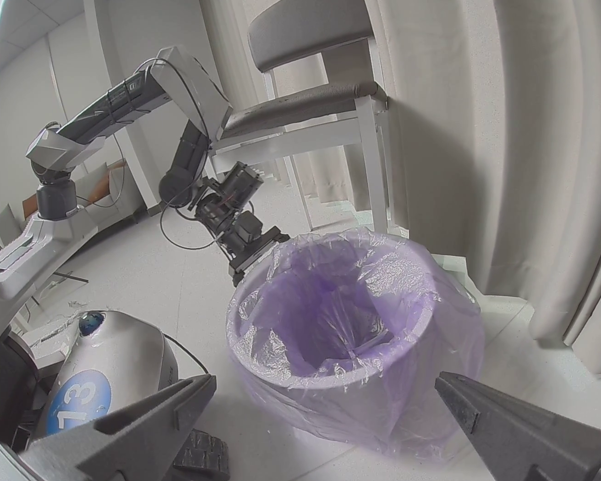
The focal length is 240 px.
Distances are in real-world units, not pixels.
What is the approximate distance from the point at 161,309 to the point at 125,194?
6.213 feet

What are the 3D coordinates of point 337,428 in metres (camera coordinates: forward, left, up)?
(0.175, -0.030, -0.170)

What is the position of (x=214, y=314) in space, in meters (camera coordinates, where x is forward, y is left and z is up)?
(0.639, 0.248, -0.205)

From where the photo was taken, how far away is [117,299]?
3.016 ft

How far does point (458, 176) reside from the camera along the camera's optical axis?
1.442 ft

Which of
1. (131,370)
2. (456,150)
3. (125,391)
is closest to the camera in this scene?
(125,391)

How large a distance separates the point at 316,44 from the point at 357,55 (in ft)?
0.381

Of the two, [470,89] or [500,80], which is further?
[470,89]

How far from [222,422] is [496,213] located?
24.06 inches

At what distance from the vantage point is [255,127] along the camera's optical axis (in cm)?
36.2

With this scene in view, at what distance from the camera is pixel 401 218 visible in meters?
0.630

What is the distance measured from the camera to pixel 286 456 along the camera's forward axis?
0.925 feet

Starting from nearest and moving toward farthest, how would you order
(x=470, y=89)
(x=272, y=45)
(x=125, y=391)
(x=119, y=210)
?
(x=125, y=391), (x=470, y=89), (x=272, y=45), (x=119, y=210)

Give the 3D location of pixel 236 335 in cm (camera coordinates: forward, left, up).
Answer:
(21.9, 6.4, -9.2)

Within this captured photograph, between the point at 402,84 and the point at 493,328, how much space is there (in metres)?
0.527

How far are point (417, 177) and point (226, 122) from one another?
1.373 feet

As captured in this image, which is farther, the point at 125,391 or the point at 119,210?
the point at 119,210

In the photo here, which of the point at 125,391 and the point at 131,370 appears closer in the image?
the point at 125,391

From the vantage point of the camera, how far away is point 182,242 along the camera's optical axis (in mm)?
1251

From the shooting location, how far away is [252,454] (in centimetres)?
29.1

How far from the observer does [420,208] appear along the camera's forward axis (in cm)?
54.1

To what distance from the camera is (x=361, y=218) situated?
0.904 m

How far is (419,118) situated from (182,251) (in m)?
1.153
